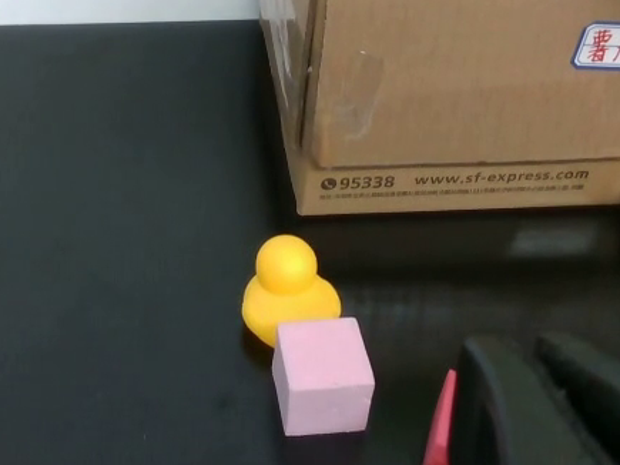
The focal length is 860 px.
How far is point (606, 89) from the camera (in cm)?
44.2
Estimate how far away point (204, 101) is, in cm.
57.8
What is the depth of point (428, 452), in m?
0.363
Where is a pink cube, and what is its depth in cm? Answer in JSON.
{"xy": [321, 364], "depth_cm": 37.5}
